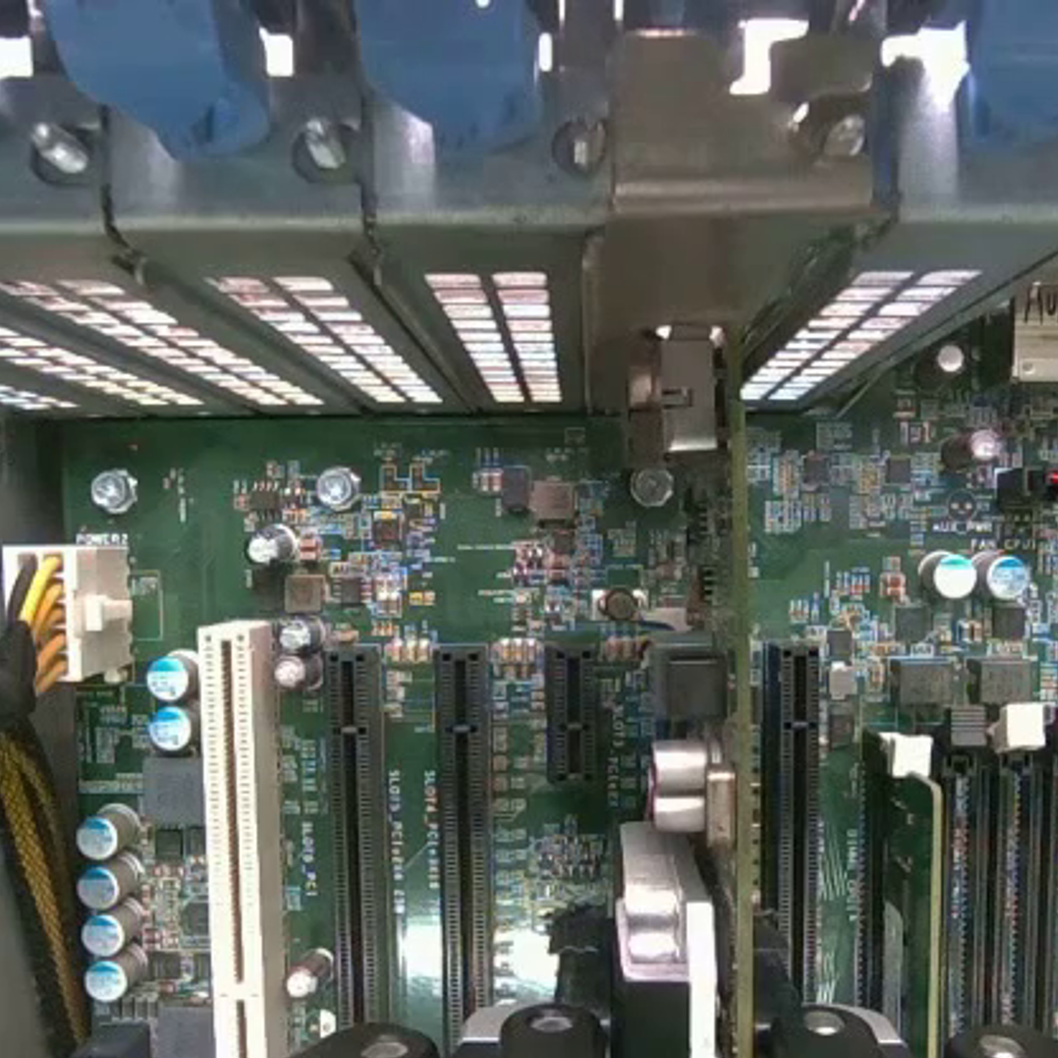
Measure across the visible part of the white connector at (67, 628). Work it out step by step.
Actual size ≈ 2.3 cm
Endpoints: (67, 545), (67, 680)
Apparent size = 680 - 545 = 135 px
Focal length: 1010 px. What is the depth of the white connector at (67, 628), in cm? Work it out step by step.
Distance = focal length · actual size / apparent size = 1010 · 2.3 / 135 = 17.2 cm
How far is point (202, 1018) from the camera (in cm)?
19.1
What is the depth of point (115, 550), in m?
0.18
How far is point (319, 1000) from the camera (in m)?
0.19
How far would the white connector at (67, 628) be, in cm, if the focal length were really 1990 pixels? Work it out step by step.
Distance = focal length · actual size / apparent size = 1990 · 2.3 / 135 = 33.9 cm
